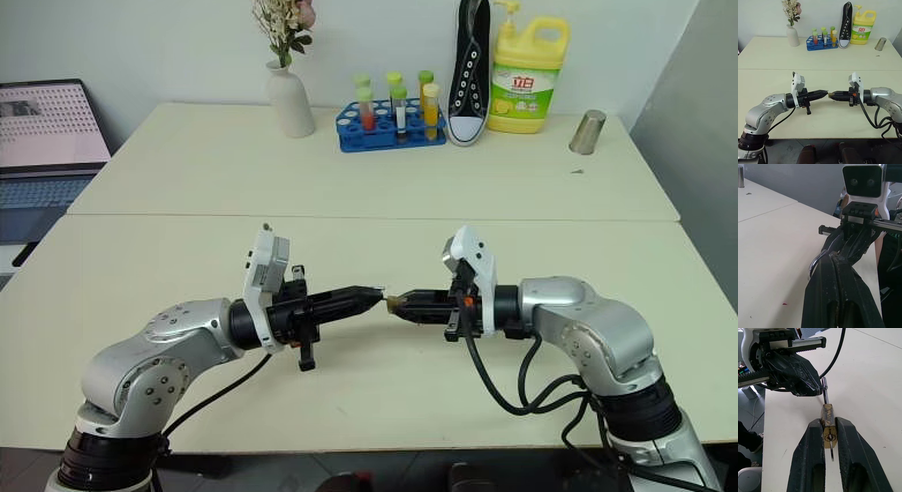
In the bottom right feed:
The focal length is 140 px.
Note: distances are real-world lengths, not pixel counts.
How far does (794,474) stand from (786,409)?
244 millimetres

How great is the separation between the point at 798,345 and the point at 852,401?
0.144 m

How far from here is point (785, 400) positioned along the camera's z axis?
0.313 m

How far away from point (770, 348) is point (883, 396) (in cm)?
19.1

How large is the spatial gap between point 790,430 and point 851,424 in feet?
0.599

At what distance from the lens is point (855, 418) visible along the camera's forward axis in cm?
22.4

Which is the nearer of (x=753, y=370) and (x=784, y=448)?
(x=753, y=370)

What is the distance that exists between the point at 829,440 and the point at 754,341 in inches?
4.88

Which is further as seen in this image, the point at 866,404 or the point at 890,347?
the point at 890,347

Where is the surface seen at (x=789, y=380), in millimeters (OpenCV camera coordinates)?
(-26, -25, 115)

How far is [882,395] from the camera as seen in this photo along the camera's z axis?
234mm

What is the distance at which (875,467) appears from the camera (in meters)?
0.061

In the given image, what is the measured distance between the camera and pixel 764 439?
252mm

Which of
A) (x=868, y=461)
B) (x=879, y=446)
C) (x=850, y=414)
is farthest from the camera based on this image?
(x=850, y=414)

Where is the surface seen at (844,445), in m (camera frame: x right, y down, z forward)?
(0.013, 0.019, 0.071)

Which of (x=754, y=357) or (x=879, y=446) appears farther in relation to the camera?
(x=879, y=446)

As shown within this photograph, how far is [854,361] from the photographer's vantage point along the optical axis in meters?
0.329

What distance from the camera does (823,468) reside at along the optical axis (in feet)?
0.201

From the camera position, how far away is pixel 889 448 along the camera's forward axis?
0.585 feet

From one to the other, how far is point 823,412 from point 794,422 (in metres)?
0.169

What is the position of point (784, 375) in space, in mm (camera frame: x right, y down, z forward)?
(-31, -30, 117)

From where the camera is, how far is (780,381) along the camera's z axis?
0.128 metres

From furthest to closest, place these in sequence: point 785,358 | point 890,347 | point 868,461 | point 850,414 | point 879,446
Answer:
point 890,347
point 850,414
point 879,446
point 785,358
point 868,461
